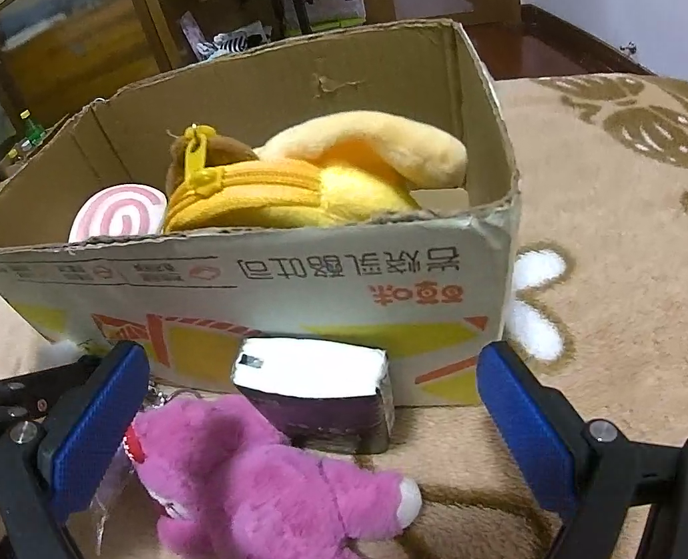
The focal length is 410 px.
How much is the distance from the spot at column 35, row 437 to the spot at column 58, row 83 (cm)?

161.4 cm

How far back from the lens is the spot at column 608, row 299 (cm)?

17.4 cm

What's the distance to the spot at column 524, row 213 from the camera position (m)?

0.225 m

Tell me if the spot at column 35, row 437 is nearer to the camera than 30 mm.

No

